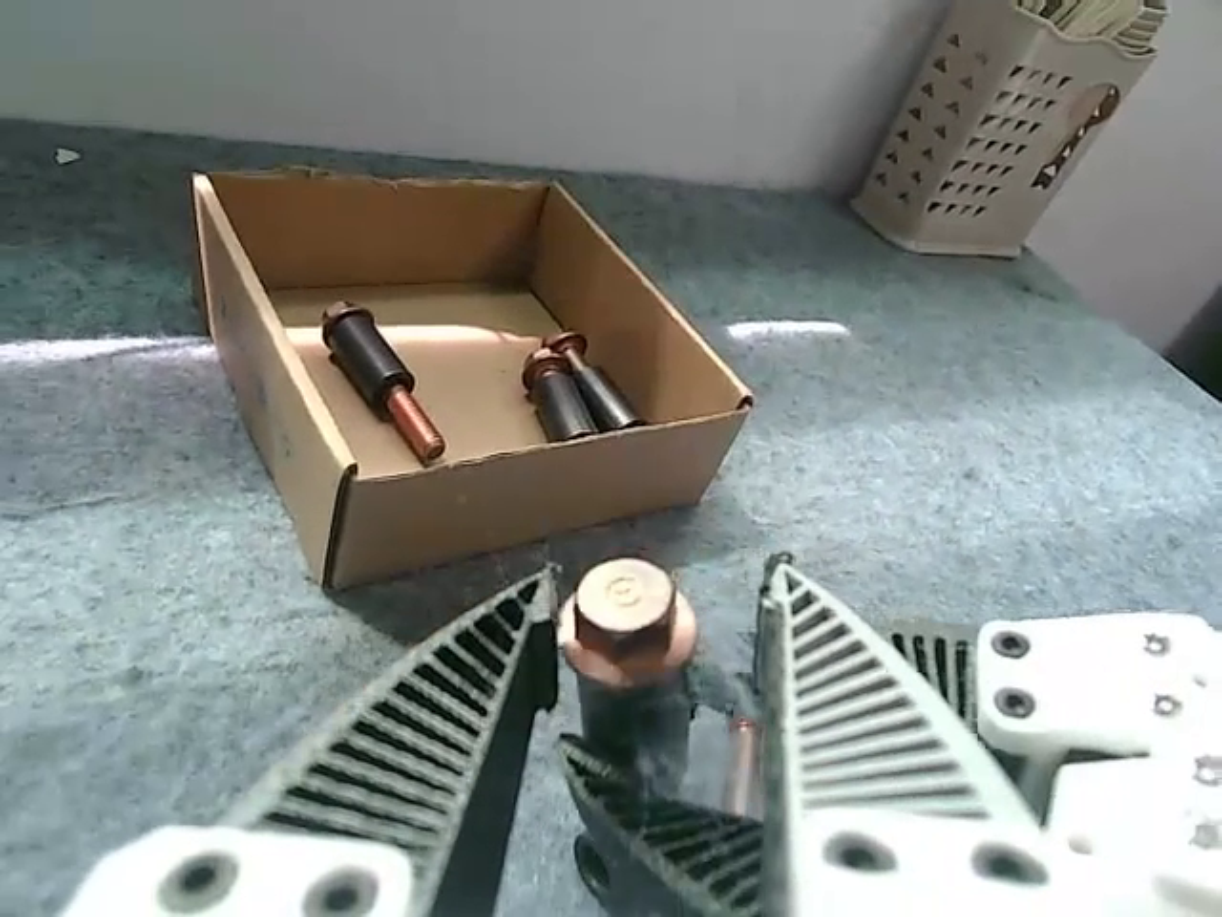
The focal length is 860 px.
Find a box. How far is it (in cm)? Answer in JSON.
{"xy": [516, 507], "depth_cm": 27.1}
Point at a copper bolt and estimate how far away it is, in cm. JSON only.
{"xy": [627, 621], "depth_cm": 12.0}
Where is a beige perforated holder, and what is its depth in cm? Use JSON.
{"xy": [1003, 117], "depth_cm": 56.5}
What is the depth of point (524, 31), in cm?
45.7
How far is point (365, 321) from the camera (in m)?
0.321
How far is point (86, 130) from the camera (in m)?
0.391
